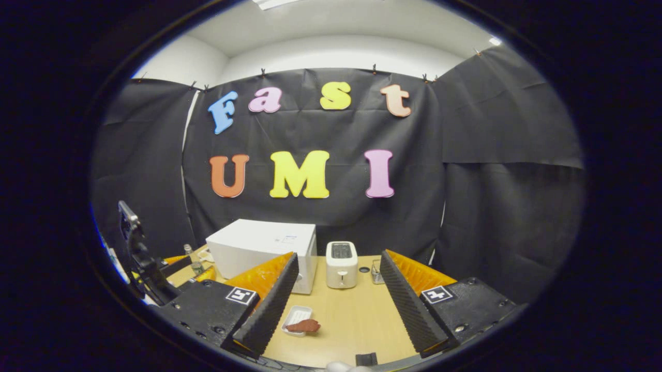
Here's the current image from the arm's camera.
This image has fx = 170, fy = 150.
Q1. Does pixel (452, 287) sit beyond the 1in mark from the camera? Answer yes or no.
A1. Yes

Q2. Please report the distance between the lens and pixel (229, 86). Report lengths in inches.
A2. About 32.1in

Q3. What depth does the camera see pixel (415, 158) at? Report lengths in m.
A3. About 0.903m

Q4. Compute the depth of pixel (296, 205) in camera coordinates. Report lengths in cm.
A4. About 96.4cm

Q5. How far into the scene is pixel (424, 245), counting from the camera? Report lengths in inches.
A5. About 36.2in

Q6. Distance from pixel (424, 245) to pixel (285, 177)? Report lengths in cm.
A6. About 102.3cm

